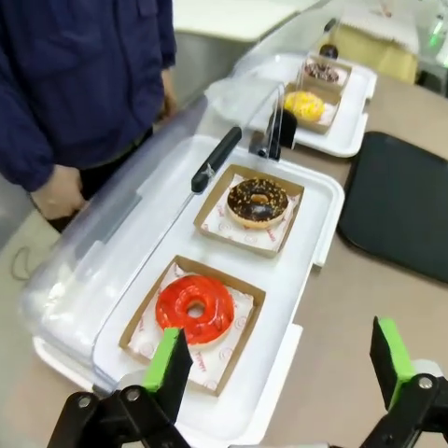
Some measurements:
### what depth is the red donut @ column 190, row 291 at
~39.9 cm

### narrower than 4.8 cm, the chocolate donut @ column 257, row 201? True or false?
false

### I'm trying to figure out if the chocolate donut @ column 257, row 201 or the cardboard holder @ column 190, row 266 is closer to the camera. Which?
the cardboard holder

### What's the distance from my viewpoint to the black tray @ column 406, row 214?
~57.6 cm

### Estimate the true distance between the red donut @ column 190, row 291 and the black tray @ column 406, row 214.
~40.9 cm

